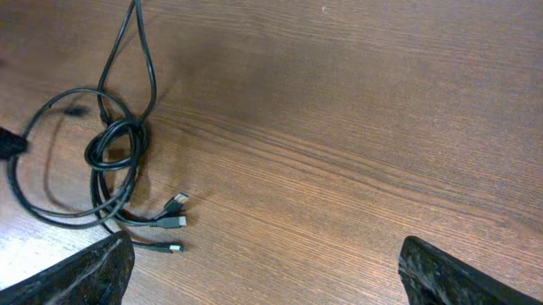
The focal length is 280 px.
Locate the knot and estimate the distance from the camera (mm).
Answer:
(120, 147), 377 mm

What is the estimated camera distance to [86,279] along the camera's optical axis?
0.229 feet

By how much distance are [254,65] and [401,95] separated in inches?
7.44

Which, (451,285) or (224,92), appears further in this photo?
(224,92)

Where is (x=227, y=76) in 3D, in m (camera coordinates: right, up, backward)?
(-0.057, 0.102, -0.377)

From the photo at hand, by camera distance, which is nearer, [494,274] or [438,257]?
[438,257]

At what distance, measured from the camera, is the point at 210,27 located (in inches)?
16.09

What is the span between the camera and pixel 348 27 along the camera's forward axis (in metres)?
0.36

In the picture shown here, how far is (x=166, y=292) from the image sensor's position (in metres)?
0.31

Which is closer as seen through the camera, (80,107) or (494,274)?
(494,274)

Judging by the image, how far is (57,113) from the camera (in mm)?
421

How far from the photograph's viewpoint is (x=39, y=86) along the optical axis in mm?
445

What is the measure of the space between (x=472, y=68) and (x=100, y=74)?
509 millimetres

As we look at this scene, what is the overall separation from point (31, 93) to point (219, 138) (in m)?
0.34

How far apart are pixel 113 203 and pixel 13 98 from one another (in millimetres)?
288

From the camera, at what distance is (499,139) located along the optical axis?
0.29 m

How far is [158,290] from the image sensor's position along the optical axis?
312 mm

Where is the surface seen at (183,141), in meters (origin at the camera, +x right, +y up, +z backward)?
(-0.112, 0.013, -0.361)
